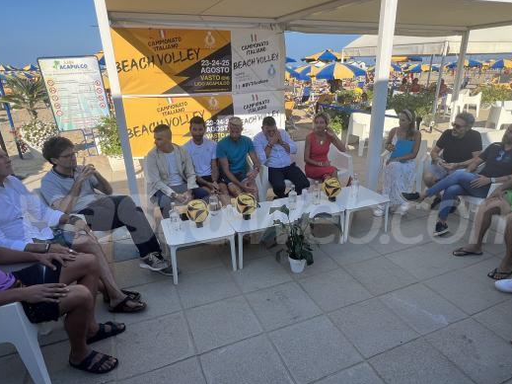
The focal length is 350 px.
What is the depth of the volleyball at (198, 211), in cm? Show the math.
Endpoints: (197, 199), (197, 227)
Actual size ~ 24.9 cm
Size in pixels = 227 - 199 = 28 px
Depth = focal length * actual size / size in pixels = 350 * 24.9 / 28 = 311.2 cm
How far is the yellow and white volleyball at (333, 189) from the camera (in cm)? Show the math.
Endpoints: (333, 176), (333, 201)
Actual size ~ 26.4 cm
Size in pixels = 201 - 176 = 25 px
Depth = focal length * actual size / size in pixels = 350 * 26.4 / 25 = 369.6 cm
